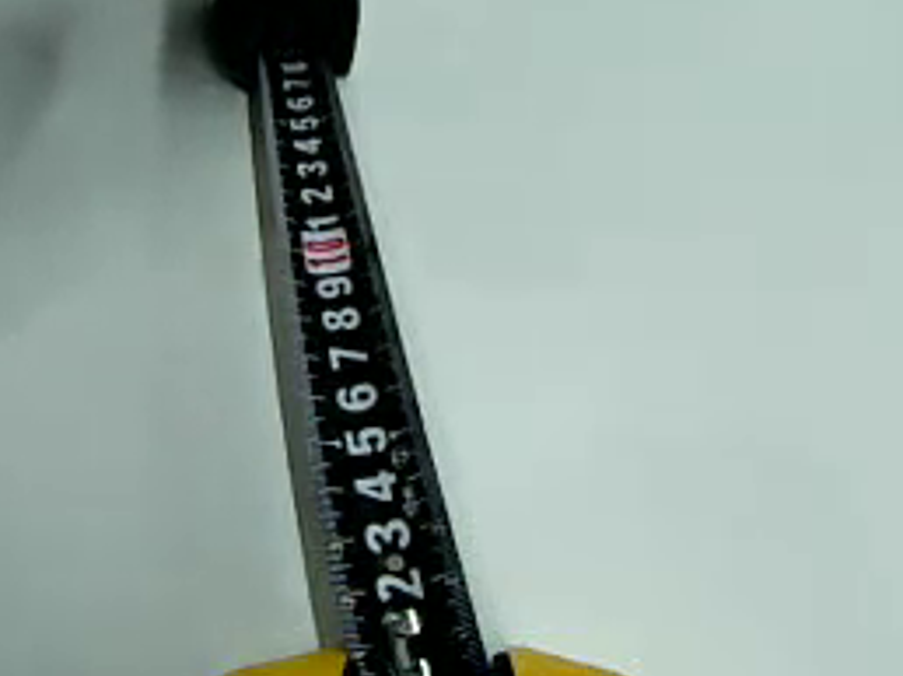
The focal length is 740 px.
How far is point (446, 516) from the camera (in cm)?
13.1
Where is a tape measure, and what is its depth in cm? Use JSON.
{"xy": [369, 499], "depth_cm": 13.0}
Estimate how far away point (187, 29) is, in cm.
25.4
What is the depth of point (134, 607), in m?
0.129
